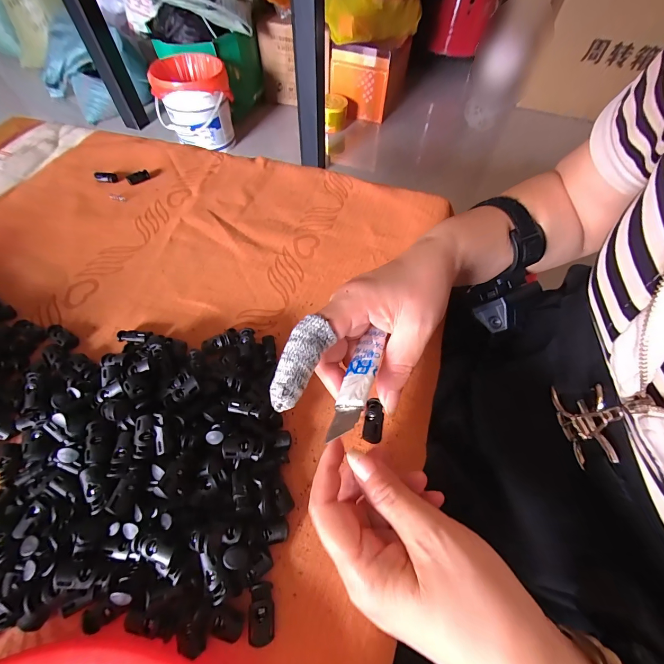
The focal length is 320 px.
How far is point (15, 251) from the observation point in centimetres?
33.9

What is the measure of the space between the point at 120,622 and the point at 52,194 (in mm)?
452

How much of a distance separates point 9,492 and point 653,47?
7.569 ft

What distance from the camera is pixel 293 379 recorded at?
6.74 inches

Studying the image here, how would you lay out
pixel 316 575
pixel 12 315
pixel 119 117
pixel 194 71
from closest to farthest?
pixel 316 575 → pixel 12 315 → pixel 194 71 → pixel 119 117

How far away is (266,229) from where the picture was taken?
1.180 feet

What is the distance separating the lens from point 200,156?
430mm

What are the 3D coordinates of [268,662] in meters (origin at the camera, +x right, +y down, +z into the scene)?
(-0.033, 0.173, 0.165)

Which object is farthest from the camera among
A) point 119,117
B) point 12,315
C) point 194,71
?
point 119,117

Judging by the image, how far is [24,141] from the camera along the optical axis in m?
0.433

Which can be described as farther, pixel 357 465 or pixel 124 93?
pixel 124 93

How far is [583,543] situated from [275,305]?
0.285 m

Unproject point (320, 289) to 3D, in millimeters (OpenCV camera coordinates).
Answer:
(-12, -42, 314)

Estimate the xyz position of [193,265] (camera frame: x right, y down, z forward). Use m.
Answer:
(-0.146, -0.070, 0.331)

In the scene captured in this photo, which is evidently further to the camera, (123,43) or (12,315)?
(123,43)

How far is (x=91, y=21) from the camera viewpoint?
1.048 meters

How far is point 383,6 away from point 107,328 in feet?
5.436

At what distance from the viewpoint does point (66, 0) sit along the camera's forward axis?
3.355 feet

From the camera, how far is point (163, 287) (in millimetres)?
312

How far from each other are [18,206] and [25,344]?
0.714 feet

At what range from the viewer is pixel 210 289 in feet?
1.026

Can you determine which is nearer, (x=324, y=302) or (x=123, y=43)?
(x=324, y=302)

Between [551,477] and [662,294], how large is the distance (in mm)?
166
